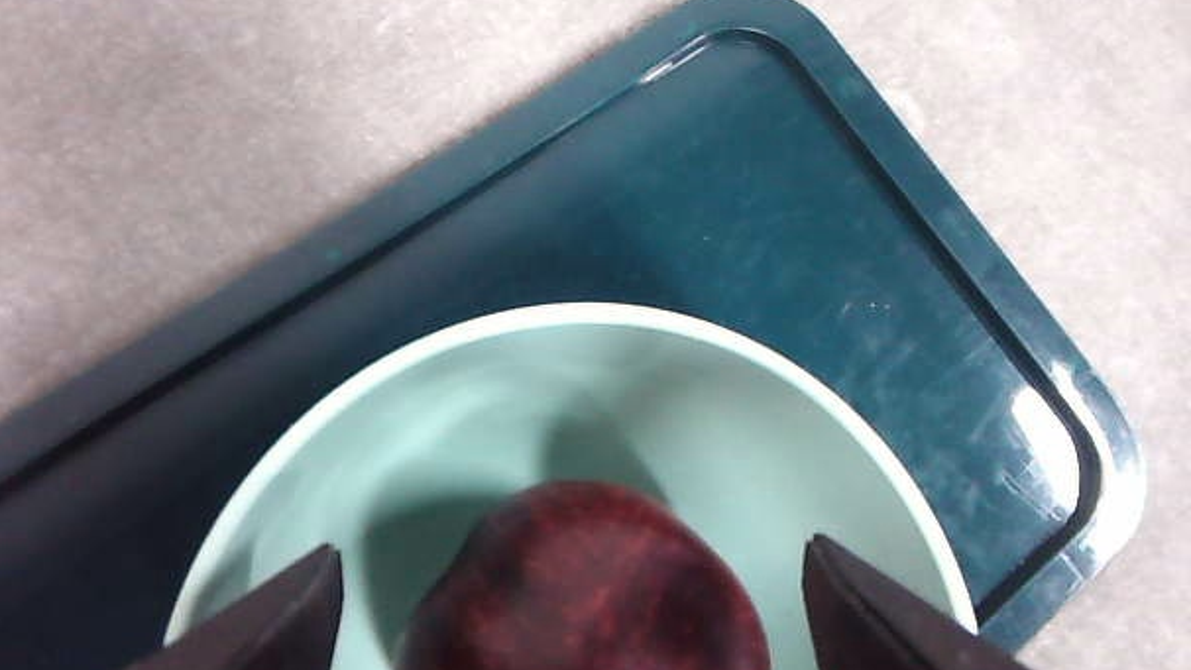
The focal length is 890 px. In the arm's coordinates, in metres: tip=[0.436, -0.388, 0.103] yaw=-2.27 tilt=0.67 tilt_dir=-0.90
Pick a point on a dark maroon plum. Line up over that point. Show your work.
Dark maroon plum: at (582, 655)
Where the gripper would land: (574, 569)
Offset right in the image ≈ 0.000 m
Offset up in the image ≈ -0.011 m
Image right, in the arm's axes = (cos(yaw), sin(yaw)) = (cos(-2.27), sin(-2.27)) = (-0.644, -0.765)
Image up, in the arm's axes = (-sin(yaw), cos(yaw)) = (0.765, -0.644)
Move = offset right × image right + offset up × image up = 0.000 × (-0.644, -0.765) + (-0.011) × (0.765, -0.644) = (-0.008, 0.007) m
Target = tip + move = (0.436, -0.388) + (-0.008, 0.007) = (0.428, -0.381) m
Length of the move = √((-0.008)² + 0.007²) = 0.011 m
Lined up before the move (within 0.02 m)? 0.011 < 0.02, so yes
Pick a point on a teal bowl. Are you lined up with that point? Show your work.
Teal bowl: at (769, 448)
Where the gripper would land: (574, 569)
Offset right in the image ≈ 0.038 m
Offset up in the image ≈ 0.023 m
Image right, in the arm's axes = (cos(yaw), sin(yaw)) = (cos(-2.27), sin(-2.27)) = (-0.644, -0.765)
Image up, in the arm's axes = (-sin(yaw), cos(yaw)) = (0.765, -0.644)
Move = offset right × image right + offset up × image up = 0.038 × (-0.644, -0.765) + 0.023 × (0.765, -0.644) = (-0.007, -0.044) m
Target = tip + move = (0.436, -0.388) + (-0.007, -0.044) = (0.429, -0.432) m
Length of the move = √((-0.007)² + (-0.044)²) = 0.045 m
Lined up (within 0.02 m)? 0.045 ≥ 0.02, so no
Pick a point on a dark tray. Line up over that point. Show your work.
Dark tray: at (818, 232)
Where the gripper would land: (574, 569)
Offset right in the image ≈ 0.067 m
Offset up in the image ≈ 0.081 m
Image right, in the arm's axes = (cos(yaw), sin(yaw)) = (cos(-2.27), sin(-2.27)) = (-0.644, -0.765)
Image up, in the arm's axes = (-sin(yaw), cos(yaw)) = (0.765, -0.644)
Move = offset right × image right + offset up × image up = 0.067 × (-0.644, -0.765) + 0.081 × (0.765, -0.644) = (0.019, -0.103) m
Target = tip + move = (0.436, -0.388) + (0.019, -0.103) = (0.455, -0.491) m
Length of the move = √(0.019² + (-0.103)²) = 0.105 m
Lined up before the move (within 0.02 m)? 0.105 ≥ 0.02, so no
